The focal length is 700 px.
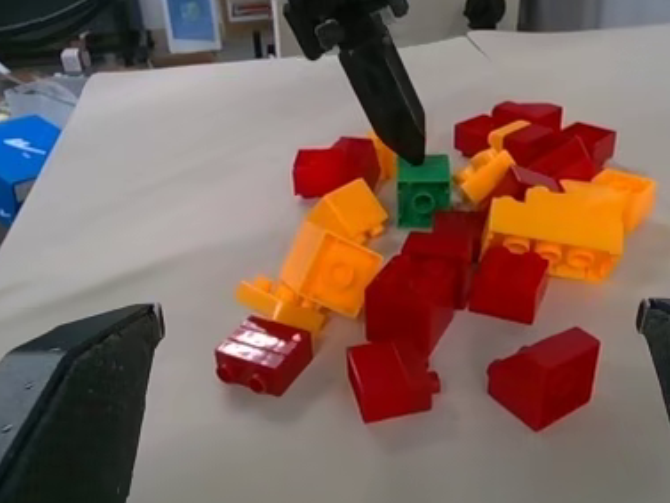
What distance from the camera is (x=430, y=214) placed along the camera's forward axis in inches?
15.33

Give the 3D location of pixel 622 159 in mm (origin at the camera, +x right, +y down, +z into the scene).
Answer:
(196, -63, 468)

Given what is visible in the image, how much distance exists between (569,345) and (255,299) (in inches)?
5.25

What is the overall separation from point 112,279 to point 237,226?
7.9 cm

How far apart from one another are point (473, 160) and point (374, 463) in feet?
0.627

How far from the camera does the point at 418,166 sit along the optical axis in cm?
39.2

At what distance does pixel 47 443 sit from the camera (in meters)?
0.067

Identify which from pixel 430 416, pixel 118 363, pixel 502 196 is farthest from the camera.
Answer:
pixel 502 196

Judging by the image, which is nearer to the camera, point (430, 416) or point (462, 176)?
point (430, 416)

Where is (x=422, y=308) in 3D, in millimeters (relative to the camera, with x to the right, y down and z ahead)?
(36, 24, 290)

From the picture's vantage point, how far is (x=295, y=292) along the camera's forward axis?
300 millimetres

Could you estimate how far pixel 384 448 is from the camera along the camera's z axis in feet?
0.848

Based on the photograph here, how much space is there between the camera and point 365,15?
35.2 cm

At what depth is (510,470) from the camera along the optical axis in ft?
0.799

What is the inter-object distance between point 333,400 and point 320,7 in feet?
0.635

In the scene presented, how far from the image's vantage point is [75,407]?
0.242 feet

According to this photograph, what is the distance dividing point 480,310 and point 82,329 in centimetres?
25.5

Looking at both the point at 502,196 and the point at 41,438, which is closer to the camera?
the point at 41,438

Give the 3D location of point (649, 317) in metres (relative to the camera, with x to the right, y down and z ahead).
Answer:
(0.045, 0.009, 0.097)

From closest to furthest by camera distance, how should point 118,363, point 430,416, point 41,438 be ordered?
point 41,438 → point 118,363 → point 430,416

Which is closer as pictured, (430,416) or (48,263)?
(430,416)

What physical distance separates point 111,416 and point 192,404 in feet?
0.697

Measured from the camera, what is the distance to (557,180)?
0.377 m
